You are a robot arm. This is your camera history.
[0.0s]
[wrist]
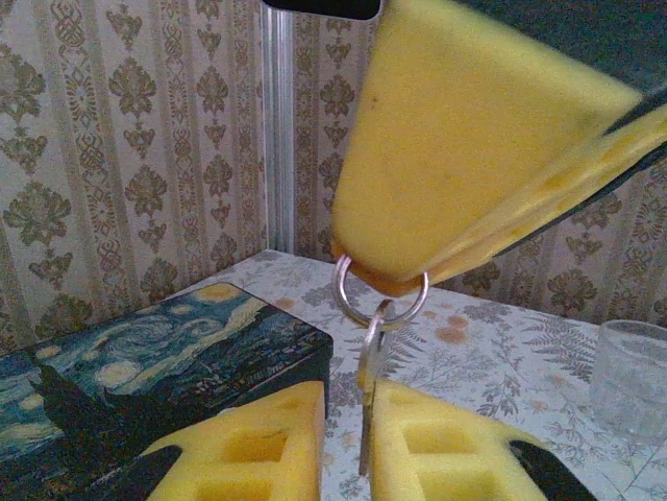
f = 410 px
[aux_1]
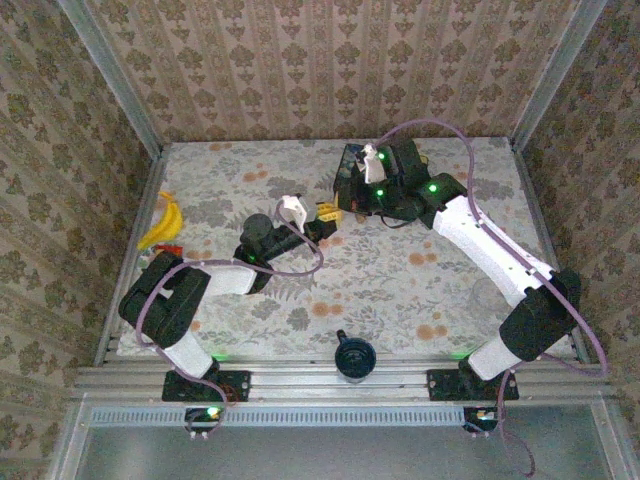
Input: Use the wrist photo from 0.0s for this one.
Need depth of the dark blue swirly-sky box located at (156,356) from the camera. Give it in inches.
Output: The z-distance from the camera to the dark blue swirly-sky box located at (156,356) is 13.1 inches.
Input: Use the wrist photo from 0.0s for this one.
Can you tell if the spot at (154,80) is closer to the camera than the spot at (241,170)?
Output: yes
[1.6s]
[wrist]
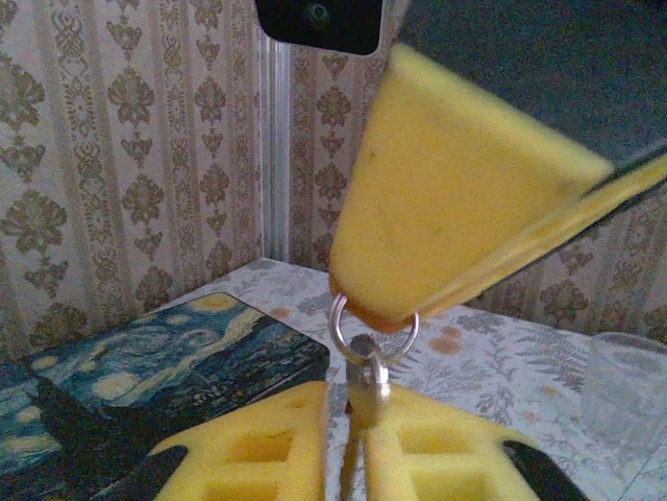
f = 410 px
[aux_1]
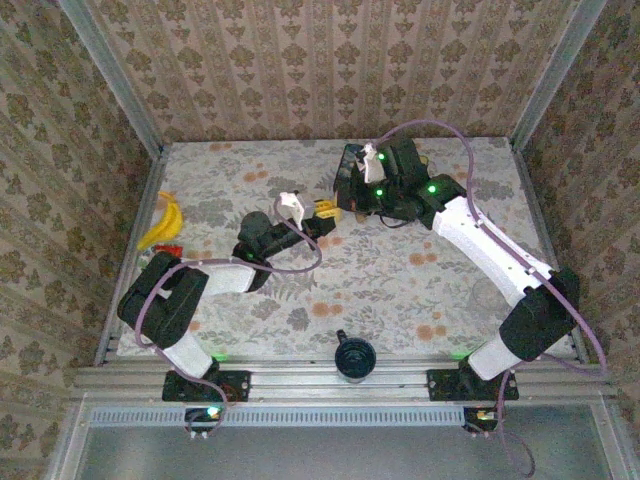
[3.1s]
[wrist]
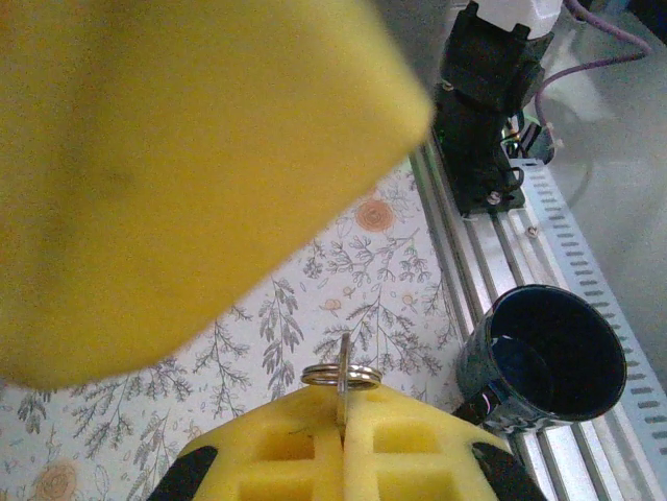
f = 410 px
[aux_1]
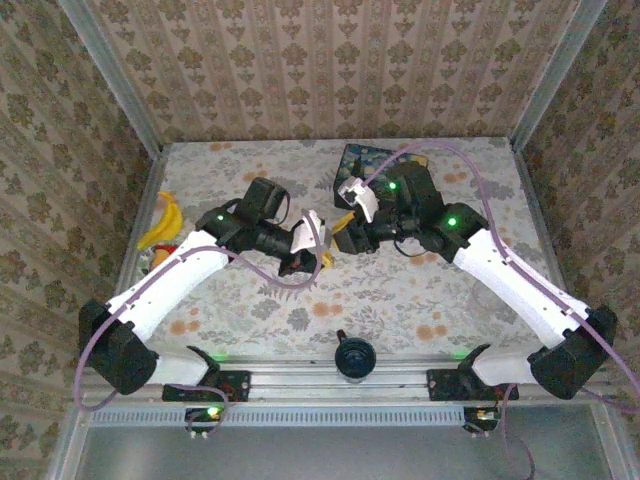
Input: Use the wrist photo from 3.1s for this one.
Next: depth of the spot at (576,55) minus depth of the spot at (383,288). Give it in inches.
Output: Along the viewing axis, the spot at (576,55) lies beyond the spot at (383,288) by 7.8 inches.
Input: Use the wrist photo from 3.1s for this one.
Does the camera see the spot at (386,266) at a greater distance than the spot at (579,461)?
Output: yes
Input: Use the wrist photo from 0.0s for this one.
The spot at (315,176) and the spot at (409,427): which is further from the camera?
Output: Between the spot at (315,176) and the spot at (409,427), the one lying at greater depth is the spot at (315,176).
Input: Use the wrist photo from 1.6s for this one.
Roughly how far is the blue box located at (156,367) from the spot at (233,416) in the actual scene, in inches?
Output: The straight-line distance between the blue box located at (156,367) and the spot at (233,416) is 11.7 inches.
